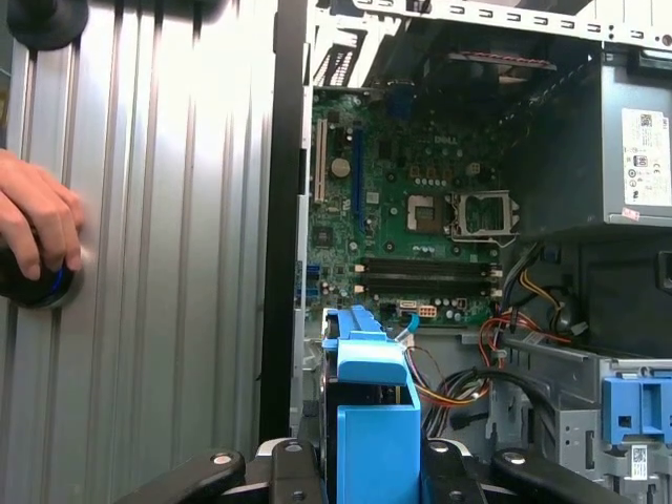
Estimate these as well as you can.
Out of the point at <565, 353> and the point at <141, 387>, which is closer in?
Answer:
The point at <565, 353>
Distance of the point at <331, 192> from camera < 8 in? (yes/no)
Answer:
No
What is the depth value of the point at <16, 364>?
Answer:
15.7 in
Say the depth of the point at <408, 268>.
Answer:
17.2 in
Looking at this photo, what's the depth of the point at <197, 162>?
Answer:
17.2 in
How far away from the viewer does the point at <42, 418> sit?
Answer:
15.7 in
